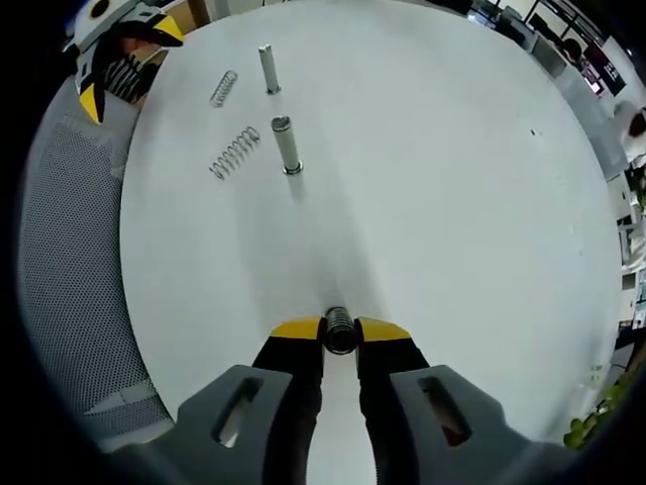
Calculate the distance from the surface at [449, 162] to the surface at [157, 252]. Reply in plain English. The straight-line distance between the surface at [449, 162] and the surface at [157, 252] is 28.4cm.
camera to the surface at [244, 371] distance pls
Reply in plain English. The camera is separated from the surface at [244, 371] by 6.0cm.
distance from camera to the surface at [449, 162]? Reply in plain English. Along the camera's viewing axis, the surface at [449, 162] is 17.9cm out.
